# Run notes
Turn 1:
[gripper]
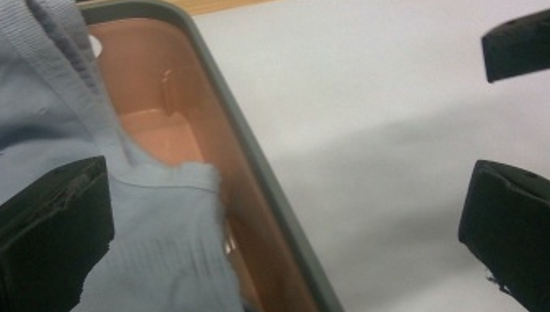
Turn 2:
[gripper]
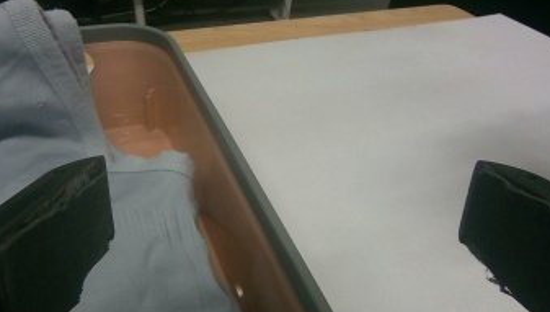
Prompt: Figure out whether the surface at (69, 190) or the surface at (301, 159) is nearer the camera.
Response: surface at (69, 190)

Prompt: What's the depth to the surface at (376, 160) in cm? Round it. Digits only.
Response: 31

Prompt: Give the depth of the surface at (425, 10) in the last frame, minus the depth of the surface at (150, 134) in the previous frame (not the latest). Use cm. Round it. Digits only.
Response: 39

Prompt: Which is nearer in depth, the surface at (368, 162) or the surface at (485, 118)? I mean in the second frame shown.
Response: surface at (368, 162)

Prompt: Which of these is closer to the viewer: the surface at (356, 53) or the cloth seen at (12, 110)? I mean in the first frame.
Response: cloth seen at (12, 110)

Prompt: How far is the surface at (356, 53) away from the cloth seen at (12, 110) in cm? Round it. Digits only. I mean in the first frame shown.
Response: 28

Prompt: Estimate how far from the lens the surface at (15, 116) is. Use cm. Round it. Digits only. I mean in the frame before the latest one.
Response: 16

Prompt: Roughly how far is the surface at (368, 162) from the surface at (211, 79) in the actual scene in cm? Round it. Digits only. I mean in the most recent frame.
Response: 18

